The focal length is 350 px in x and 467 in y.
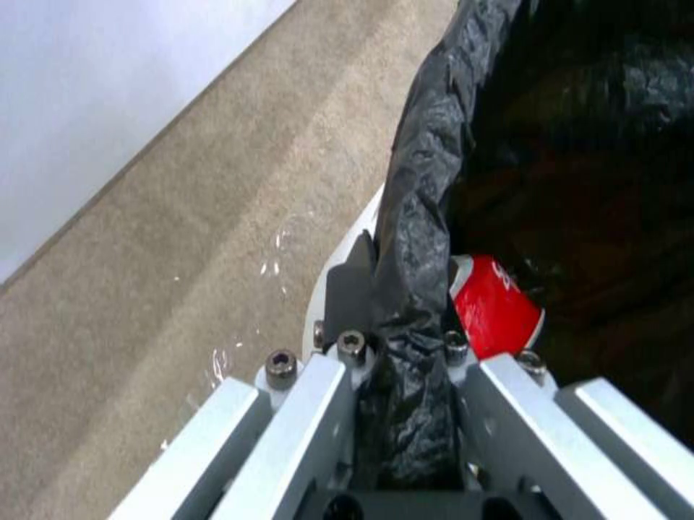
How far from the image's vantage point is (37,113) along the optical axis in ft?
1.02

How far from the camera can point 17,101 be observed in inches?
11.38

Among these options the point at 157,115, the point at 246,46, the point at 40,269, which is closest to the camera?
the point at 40,269

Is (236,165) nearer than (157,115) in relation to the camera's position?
No

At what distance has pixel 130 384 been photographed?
0.37m

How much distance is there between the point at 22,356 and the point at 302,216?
32.9 cm

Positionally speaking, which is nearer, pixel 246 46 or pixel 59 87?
pixel 59 87

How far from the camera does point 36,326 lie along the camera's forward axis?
365 mm

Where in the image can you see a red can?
(496, 307)

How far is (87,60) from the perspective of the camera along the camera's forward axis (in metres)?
0.33

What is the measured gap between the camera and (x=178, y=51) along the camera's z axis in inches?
16.96

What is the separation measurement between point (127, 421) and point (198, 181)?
238mm

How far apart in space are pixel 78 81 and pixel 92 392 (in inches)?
9.04

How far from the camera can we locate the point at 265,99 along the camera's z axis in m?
0.57

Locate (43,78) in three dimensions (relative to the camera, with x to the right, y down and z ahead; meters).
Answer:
(-0.257, -0.114, 0.298)

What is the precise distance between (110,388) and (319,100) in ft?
1.44

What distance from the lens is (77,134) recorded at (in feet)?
1.18

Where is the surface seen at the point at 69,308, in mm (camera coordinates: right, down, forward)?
(-302, 40, 380)
